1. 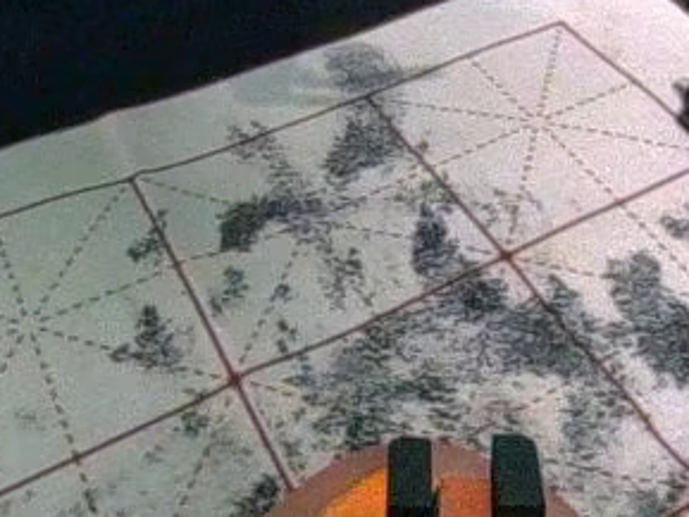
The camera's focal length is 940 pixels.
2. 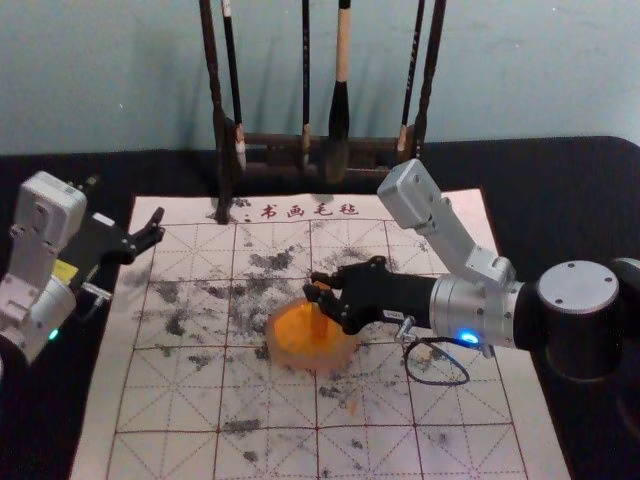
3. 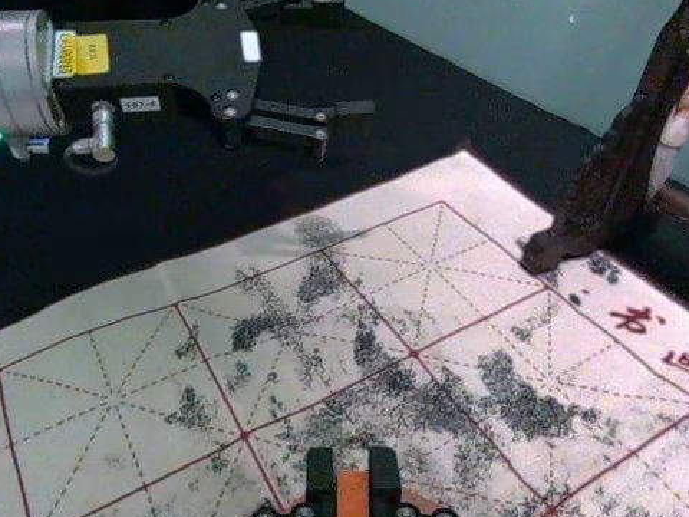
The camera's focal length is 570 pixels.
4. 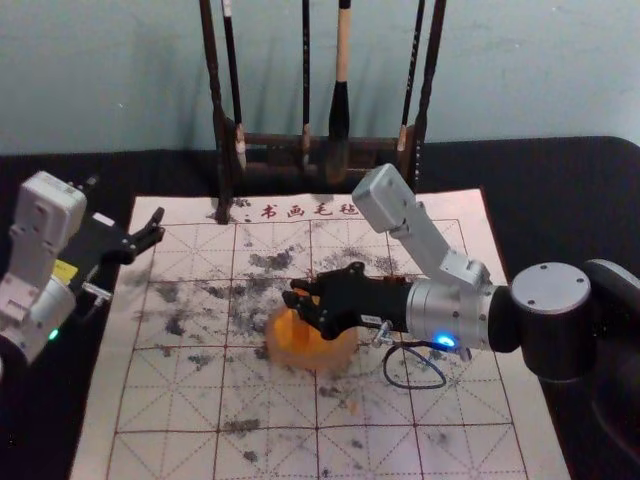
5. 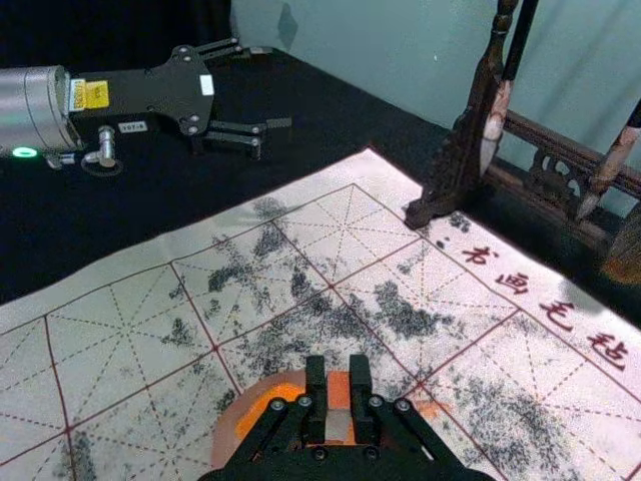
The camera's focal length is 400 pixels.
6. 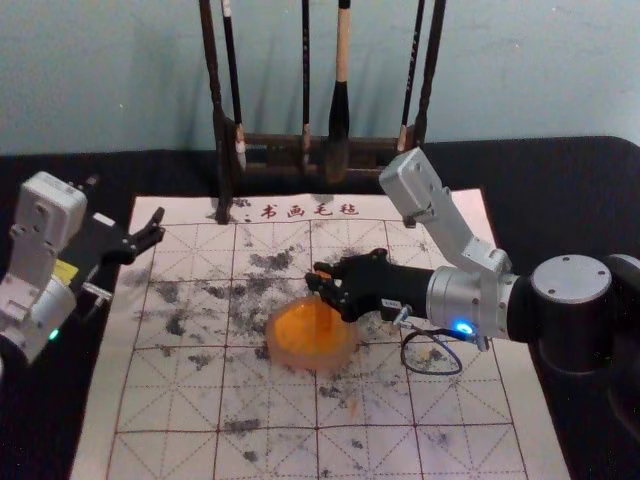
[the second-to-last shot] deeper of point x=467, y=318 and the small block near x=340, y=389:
point x=467, y=318
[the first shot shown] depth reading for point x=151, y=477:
274 mm
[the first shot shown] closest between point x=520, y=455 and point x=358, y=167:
point x=520, y=455
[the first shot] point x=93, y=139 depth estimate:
367 mm
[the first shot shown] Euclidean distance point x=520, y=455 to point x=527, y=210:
178 mm
